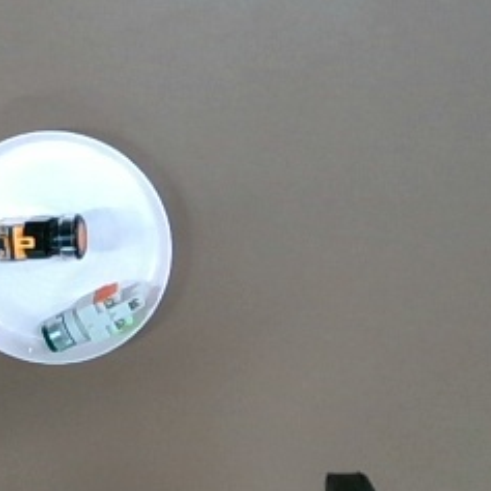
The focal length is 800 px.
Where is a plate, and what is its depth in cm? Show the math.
Location: (34, 175)
Opposite edges: (52, 131), (52, 363)
Span in pixels = 363 - 131 = 232 px
Real span ≈ 18.3 cm
Distance = focal length × real span / span in pixels = 800 × 18.3 / 232 = 63.1 cm
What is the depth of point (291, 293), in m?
0.645
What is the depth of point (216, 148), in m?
0.630
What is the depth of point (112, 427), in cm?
66.3
